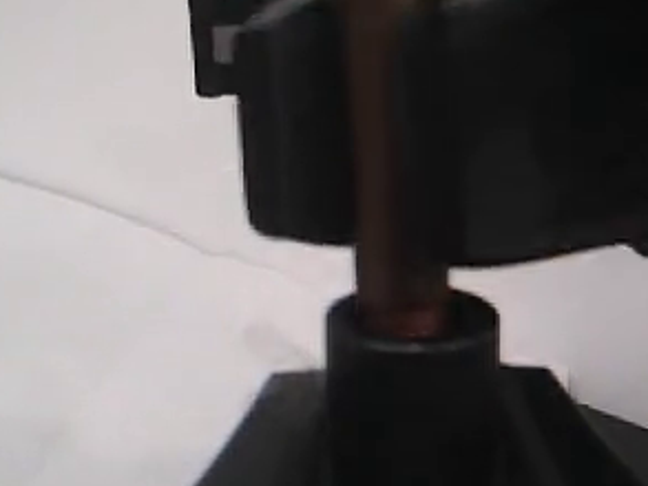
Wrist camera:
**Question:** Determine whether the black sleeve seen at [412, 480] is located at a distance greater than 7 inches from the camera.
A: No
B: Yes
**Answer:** A

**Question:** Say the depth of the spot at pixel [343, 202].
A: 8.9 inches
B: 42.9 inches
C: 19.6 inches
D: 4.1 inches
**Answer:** D

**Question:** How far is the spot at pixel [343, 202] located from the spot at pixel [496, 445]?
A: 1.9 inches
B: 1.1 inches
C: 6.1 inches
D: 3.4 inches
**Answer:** B

